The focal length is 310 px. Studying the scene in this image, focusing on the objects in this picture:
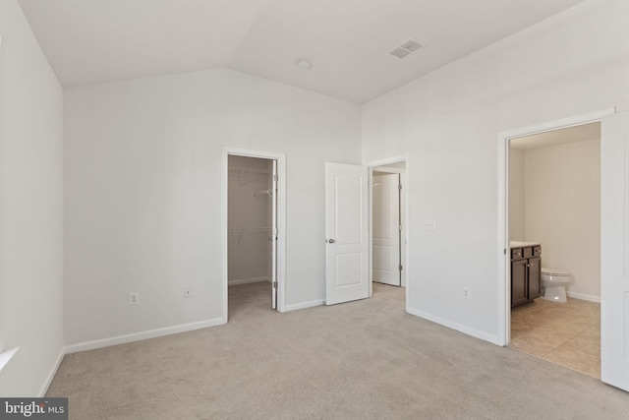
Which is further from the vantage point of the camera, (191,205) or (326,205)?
(326,205)

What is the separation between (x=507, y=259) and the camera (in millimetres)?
3105

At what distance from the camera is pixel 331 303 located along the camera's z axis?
4410 millimetres

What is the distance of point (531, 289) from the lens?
4.38 metres

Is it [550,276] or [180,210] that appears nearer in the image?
[180,210]

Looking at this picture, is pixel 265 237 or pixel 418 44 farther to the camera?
pixel 265 237

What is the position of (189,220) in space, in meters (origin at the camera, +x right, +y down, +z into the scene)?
(-1.42, 0.12, 3.51)

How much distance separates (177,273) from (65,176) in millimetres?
1420

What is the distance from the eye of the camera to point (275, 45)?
10.7ft

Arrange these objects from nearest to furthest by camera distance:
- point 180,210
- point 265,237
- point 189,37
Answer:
point 189,37
point 180,210
point 265,237

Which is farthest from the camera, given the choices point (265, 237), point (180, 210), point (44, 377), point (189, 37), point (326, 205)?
point (265, 237)

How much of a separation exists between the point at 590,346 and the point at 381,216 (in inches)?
134

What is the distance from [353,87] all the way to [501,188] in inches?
92.0

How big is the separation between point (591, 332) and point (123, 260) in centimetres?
503

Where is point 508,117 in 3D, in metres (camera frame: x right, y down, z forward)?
(1.93, -0.92, 3.06)

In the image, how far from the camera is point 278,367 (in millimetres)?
2639

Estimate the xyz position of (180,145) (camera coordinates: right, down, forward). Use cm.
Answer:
(-151, -73, 348)

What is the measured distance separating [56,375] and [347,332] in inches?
103

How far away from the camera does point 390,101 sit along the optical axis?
4.43m

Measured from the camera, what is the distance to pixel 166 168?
3395 mm

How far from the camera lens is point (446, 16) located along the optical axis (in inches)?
107

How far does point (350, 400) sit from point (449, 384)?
810 mm

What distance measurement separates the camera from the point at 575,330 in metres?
3.40
